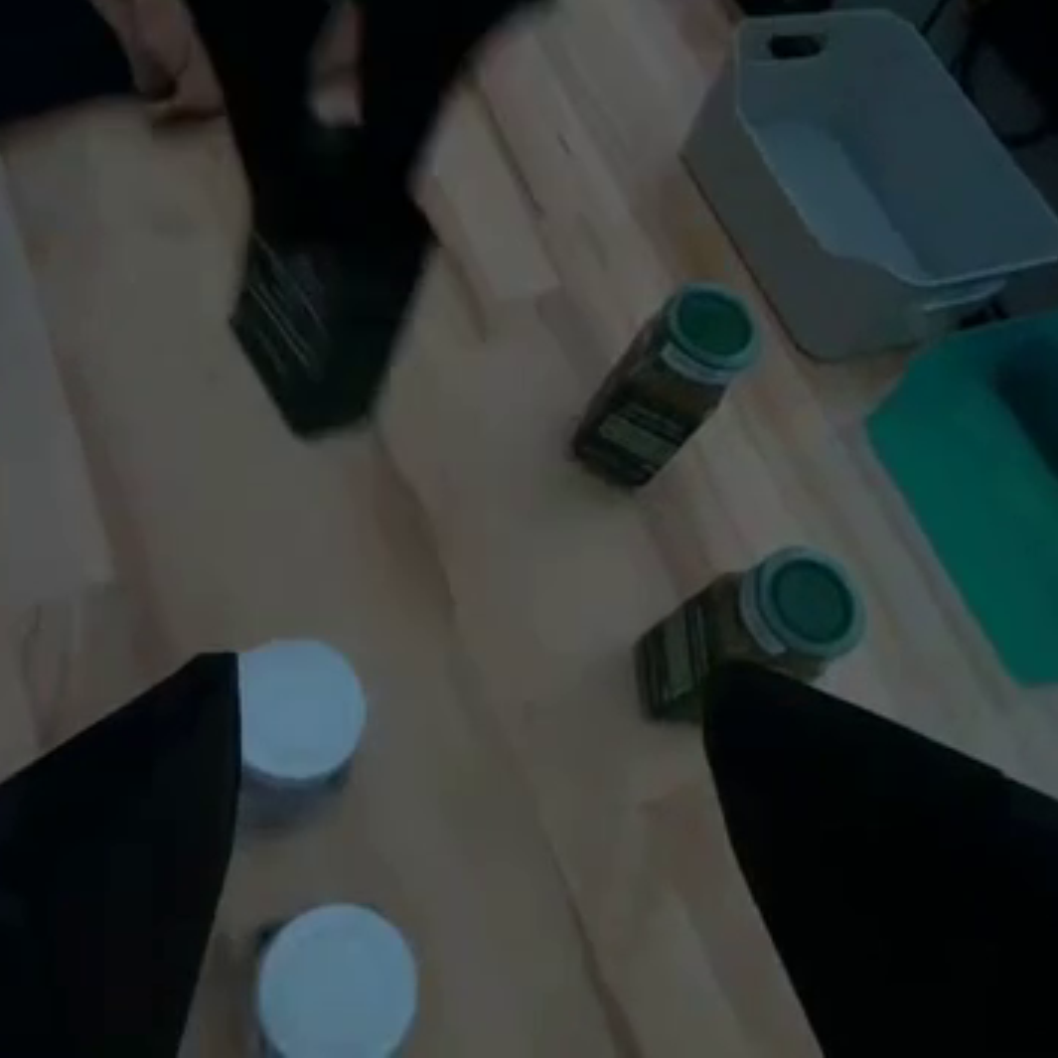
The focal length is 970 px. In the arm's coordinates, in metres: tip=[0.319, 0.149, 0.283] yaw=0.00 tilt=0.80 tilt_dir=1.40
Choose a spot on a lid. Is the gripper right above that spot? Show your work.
Lid: pixel (335, 967)
Going straight down, the gripper lands at: (294, 886)
Gap right in the image ≈ 0.005 m
Gap up in the image ≈ -0.029 m
Image right, in the arm's axes = (cos(yaw), sin(yaw)) = (cos(0.00), sin(0.00)) = (1.000, 0.000)
Image up, in the arm's axes = (-sin(yaw), cos(yaw)) = (0.000, 1.000)
Move = gap right × image right + gap up × image up = 0.005 × (1.000, 0.000) + (-0.029) × (0.000, 1.000) = (0.005, -0.029) m
New position = tip + move = (0.319, 0.149) + (0.005, -0.029) = (0.324, 0.120) m
Length of the move = √(0.005² + (-0.029)²) = 0.029 m
Lined up (within 0.02 m)? 0.029 ≥ 0.02, so no
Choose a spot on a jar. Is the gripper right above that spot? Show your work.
Jar: pixel (770, 615)
Going straight down, the gripper lands at: (294, 886)
Gap right in the image ≈ 0.164 m
Gap up in the image ≈ 0.089 m
Image right, in the arm's axes = (cos(yaw), sin(yaw)) = (cos(0.00), sin(0.00)) = (1.000, 0.000)
Image up, in the arm's axes = (-sin(yaw), cos(yaw)) = (0.000, 1.000)
Move = gap right × image right + gap up × image up = 0.164 × (1.000, 0.000) + 0.089 × (0.000, 1.000) = (0.164, 0.089) m
New position = tip + move = (0.319, 0.149) + (0.164, 0.089) = (0.483, 0.238) m
Length of the move = √(0.164² + 0.089²) = 0.187 m
Lined up (within 0.02 m)? 0.187 ≥ 0.02, so no
